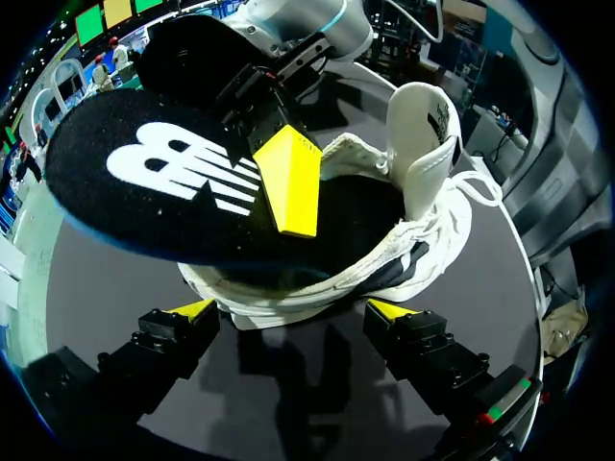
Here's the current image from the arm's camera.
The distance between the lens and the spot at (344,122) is 331 mm.
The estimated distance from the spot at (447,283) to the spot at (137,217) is 263 mm.
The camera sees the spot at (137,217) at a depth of 34 mm.
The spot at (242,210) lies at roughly 60 mm from the camera.
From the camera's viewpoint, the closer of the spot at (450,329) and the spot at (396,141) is the spot at (396,141).
